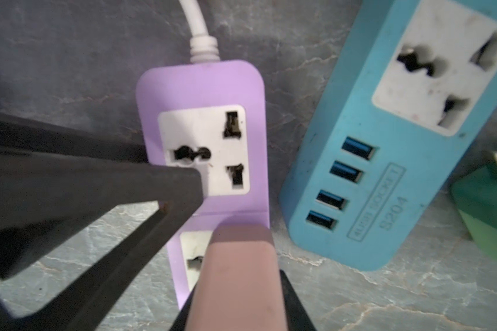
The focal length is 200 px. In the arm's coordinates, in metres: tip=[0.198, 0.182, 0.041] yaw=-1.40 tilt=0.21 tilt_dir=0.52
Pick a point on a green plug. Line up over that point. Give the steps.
Green plug: at (473, 196)
Spot straight below the gripper: (238, 280)
Offset right in the image ≈ 0.113 m
Offset up in the image ≈ 0.036 m
Image right, in the arm's axes = (cos(yaw), sin(yaw)) = (cos(-1.40), sin(-1.40)) = (0.170, -0.985)
Image up, in the arm's axes = (-sin(yaw), cos(yaw)) = (0.985, 0.170)
Move = offset right × image right + offset up × image up = 0.113 × (0.170, -0.985) + 0.036 × (0.985, 0.170) = (0.055, -0.105) m
Target = tip + move = (0.198, 0.182) + (0.055, -0.105) = (0.253, 0.077) m
Length of the move = √(0.055² + (-0.105)²) = 0.119 m
Already lined up (within 0.02 m)? 0.119 ≥ 0.02, so no
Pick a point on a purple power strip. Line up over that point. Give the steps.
Purple power strip: at (221, 83)
Spot straight below the gripper: (238, 280)
Offset right in the image ≈ -0.006 m
Offset up in the image ≈ 0.083 m
Image right, in the arm's axes = (cos(yaw), sin(yaw)) = (cos(-1.40), sin(-1.40)) = (0.170, -0.985)
Image up, in the arm's axes = (-sin(yaw), cos(yaw)) = (0.985, 0.170)
Move = offset right × image right + offset up × image up = -0.006 × (0.170, -0.985) + 0.083 × (0.985, 0.170) = (0.081, 0.020) m
Target = tip + move = (0.198, 0.182) + (0.081, 0.020) = (0.279, 0.202) m
Length of the move = √(0.081² + 0.020²) = 0.083 m
Already lined up (within 0.02 m)? 0.083 ≥ 0.02, so no
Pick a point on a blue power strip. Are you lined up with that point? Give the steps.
Blue power strip: at (378, 158)
Spot straight below the gripper: (238, 280)
Offset right in the image ≈ 0.054 m
Offset up in the image ≈ 0.058 m
Image right, in the arm's axes = (cos(yaw), sin(yaw)) = (cos(-1.40), sin(-1.40)) = (0.170, -0.985)
Image up, in the arm's axes = (-sin(yaw), cos(yaw)) = (0.985, 0.170)
Move = offset right × image right + offset up × image up = 0.054 × (0.170, -0.985) + 0.058 × (0.985, 0.170) = (0.066, -0.043) m
Target = tip + move = (0.198, 0.182) + (0.066, -0.043) = (0.264, 0.139) m
Length of the move = √(0.066² + (-0.043)²) = 0.079 m
Lined up (within 0.02 m)? 0.079 ≥ 0.02, so no
